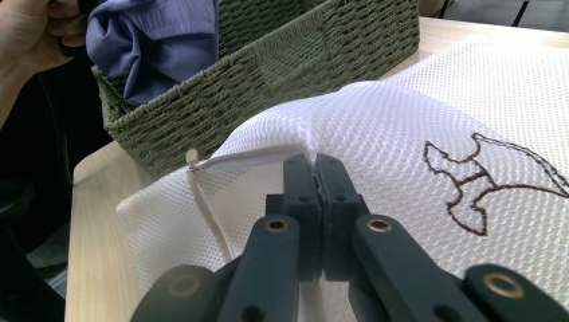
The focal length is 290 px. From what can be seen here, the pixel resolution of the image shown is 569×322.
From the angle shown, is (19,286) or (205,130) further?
(19,286)

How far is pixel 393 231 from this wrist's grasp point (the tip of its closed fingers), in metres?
0.046

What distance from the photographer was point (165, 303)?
0.168ft

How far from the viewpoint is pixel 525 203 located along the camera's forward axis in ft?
0.548

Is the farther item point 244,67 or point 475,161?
point 244,67

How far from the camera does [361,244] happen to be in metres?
0.069

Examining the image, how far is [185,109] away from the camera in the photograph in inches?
10.64

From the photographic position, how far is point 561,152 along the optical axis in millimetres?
218

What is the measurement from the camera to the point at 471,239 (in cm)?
15.7

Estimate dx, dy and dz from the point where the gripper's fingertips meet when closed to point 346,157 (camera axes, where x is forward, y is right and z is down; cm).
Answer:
(5.2, 2.7, -0.8)

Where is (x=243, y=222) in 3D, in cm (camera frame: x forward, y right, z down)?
(17.7, -2.5, 3.7)

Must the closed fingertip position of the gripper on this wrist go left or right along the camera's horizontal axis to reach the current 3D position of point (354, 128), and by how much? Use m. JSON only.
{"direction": "right", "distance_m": 0.034}

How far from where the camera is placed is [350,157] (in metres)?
0.165

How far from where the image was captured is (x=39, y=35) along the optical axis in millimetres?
312

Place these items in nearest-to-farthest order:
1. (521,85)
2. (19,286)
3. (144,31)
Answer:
1. (521,85)
2. (144,31)
3. (19,286)

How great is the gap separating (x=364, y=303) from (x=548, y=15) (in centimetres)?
192.0

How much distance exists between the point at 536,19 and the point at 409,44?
5.020 ft

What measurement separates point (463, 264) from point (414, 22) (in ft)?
1.081

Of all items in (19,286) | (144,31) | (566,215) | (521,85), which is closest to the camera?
(566,215)

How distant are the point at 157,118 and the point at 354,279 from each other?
23.8cm

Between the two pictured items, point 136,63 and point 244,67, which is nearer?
point 244,67

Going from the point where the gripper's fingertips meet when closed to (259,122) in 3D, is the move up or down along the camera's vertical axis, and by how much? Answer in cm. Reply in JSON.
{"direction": "up", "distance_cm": 2.9}

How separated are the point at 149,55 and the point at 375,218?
342mm

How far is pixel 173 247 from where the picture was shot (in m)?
0.199

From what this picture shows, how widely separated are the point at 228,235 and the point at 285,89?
0.188 meters

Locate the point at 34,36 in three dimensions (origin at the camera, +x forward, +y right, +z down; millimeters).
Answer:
(308, -265, -132)

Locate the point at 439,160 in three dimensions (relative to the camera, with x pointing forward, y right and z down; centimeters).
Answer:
(17.8, 9.5, 0.0)
